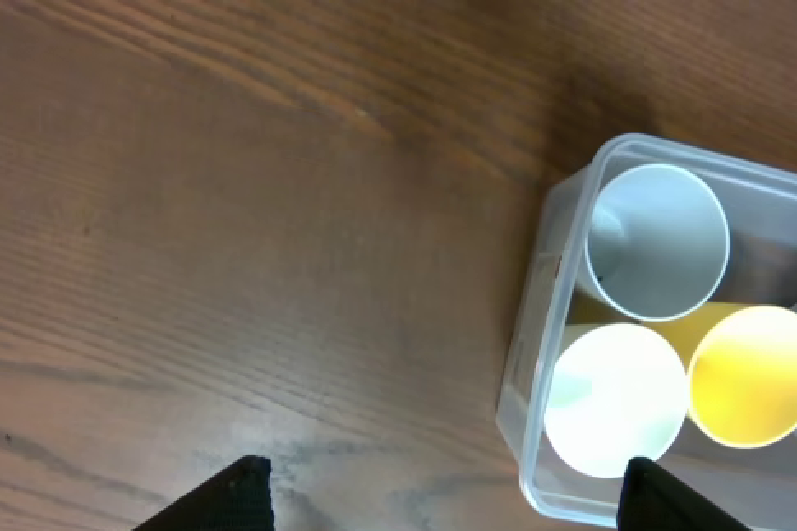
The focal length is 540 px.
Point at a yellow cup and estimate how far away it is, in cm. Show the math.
Position in the image: (746, 346)
Edges: (718, 303), (782, 436)
Size in the image = √((782 - 718)² + (436 - 303)²) = 148 px
Physical size ≈ 7.6 cm
Distance from the camera = focal length · physical size / size in the image = 540 · 7.6 / 148 = 27.7 cm
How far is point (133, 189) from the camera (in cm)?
30.5
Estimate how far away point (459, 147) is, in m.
0.333
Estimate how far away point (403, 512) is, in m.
0.344
